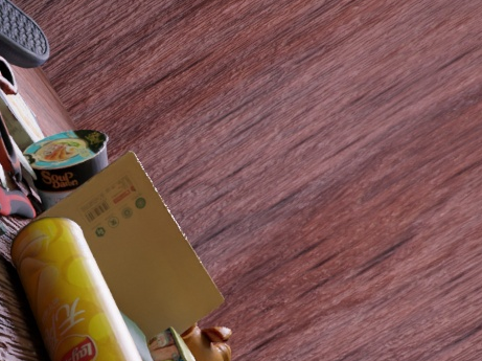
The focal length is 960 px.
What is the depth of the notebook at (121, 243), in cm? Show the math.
Edges: (85, 181), (193, 325)
Real size ≈ 19.2 cm
Size in the image = √((193 − 85)² + (325 − 181)²) = 180 px
Depth = focal length × real size / size in the image = 960 × 19.2 / 180 = 102.4 cm
